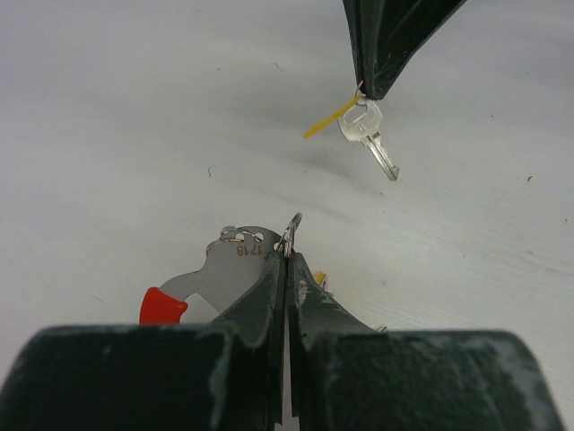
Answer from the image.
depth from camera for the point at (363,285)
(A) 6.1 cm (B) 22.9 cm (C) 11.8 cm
B
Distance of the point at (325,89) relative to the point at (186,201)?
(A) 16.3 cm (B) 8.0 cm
A
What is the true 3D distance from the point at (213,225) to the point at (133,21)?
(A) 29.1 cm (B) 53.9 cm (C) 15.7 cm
A
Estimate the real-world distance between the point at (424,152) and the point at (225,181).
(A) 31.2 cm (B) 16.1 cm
B
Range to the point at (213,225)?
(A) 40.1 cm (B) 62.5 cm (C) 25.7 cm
C
